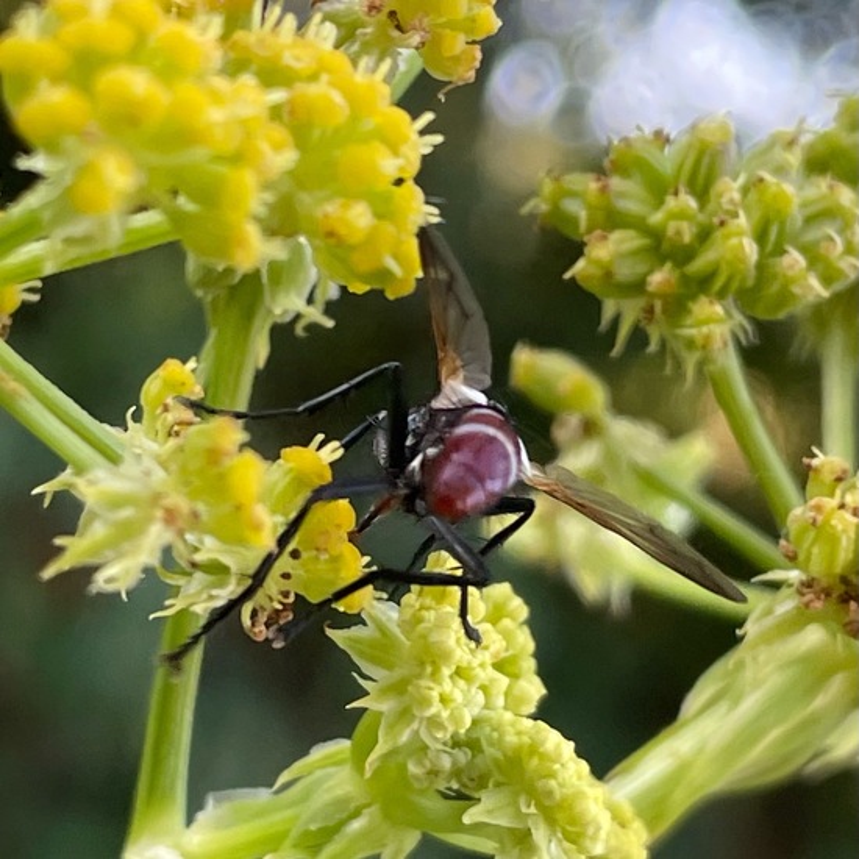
length (the fly):
1.9 centimeters
the thick green stem at (181, 686) depth:
6.1 centimeters
estimated 3D distance, the green stem at (752, 433) to the fly at (452, 466):
1.3 centimeters
